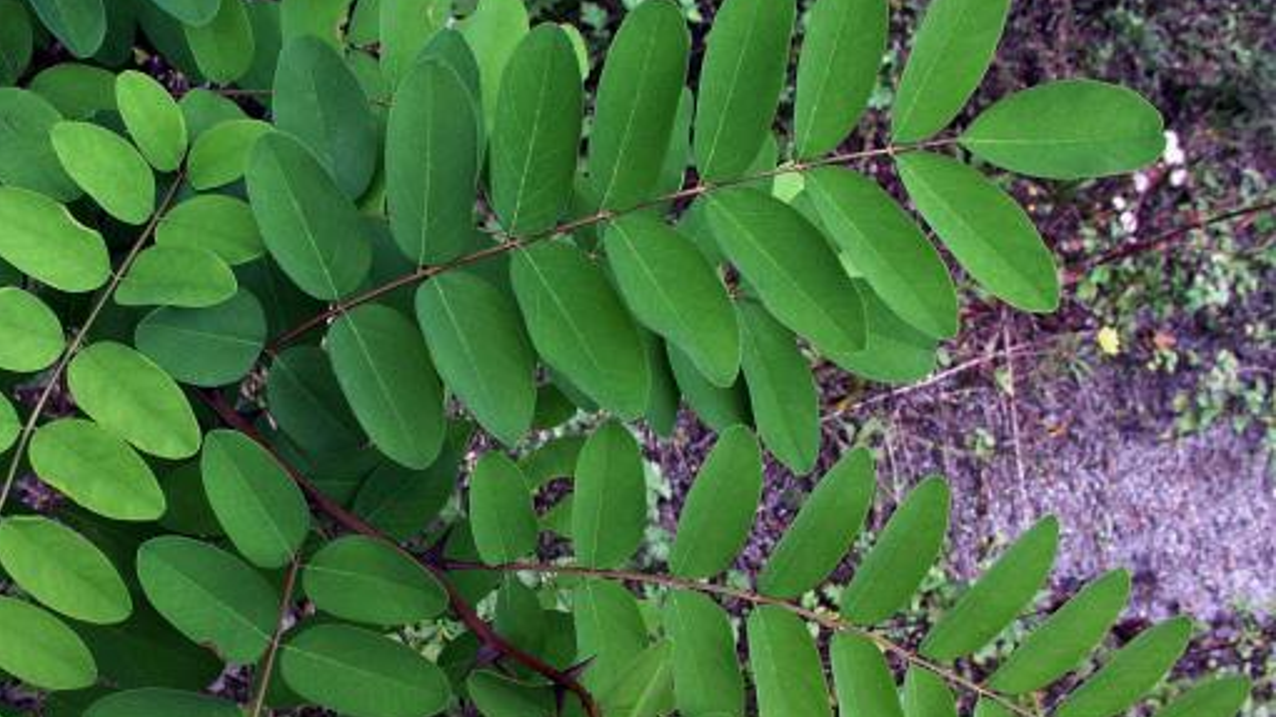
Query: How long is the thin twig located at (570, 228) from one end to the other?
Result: 149mm.
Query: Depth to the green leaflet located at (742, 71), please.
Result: 398mm.
